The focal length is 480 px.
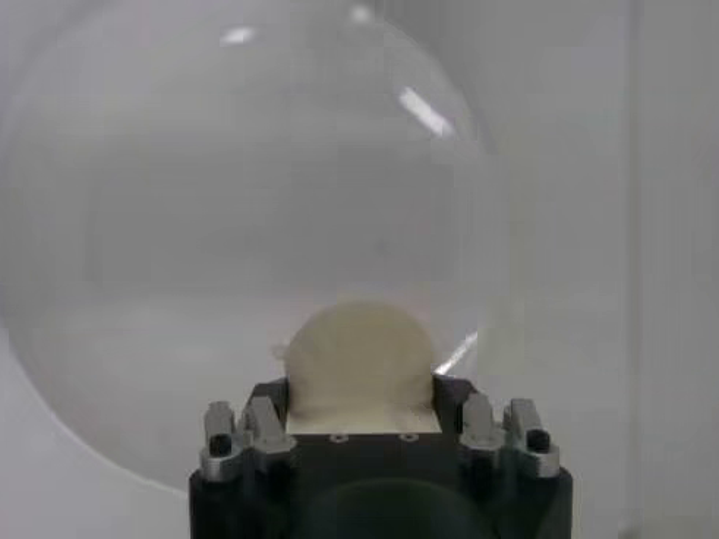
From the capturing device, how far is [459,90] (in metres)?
0.355

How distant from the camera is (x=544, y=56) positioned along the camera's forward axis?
1.239ft

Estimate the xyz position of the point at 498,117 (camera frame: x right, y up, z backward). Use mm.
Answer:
(103, 113, -366)

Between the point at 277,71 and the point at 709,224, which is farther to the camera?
the point at 709,224

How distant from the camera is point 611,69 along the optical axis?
399 millimetres

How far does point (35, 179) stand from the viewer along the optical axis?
0.836ft

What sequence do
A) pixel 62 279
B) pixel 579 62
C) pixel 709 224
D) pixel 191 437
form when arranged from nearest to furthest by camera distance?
1. pixel 62 279
2. pixel 191 437
3. pixel 579 62
4. pixel 709 224

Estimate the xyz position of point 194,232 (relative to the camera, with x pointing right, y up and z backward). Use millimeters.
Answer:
(-102, 23, -293)

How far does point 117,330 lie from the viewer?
0.279 meters

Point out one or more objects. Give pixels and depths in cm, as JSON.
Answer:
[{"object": "plate", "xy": [163, 262], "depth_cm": 28.7}]

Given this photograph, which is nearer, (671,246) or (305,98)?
(305,98)

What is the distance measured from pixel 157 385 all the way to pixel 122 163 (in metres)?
0.134

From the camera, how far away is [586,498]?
1.328 ft

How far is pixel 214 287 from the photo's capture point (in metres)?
0.299

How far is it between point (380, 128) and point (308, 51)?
6.6 cm

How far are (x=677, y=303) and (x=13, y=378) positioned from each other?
0.503m

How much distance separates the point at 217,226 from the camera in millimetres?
298

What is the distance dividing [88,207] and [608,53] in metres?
0.403
